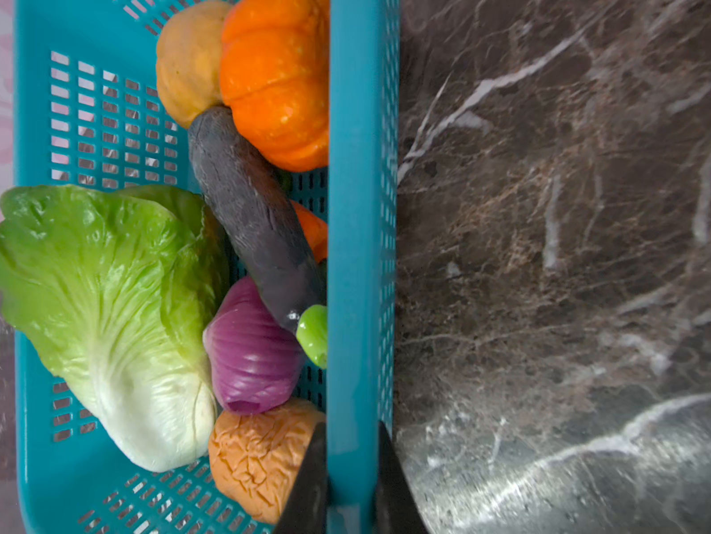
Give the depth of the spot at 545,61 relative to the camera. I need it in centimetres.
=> About 15.1 centimetres
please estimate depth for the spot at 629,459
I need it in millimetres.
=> About 139 millimetres
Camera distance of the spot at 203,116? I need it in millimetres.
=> About 143 millimetres
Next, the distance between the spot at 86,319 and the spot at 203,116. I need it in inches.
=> About 4.7 inches
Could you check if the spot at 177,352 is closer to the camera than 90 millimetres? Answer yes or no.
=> No
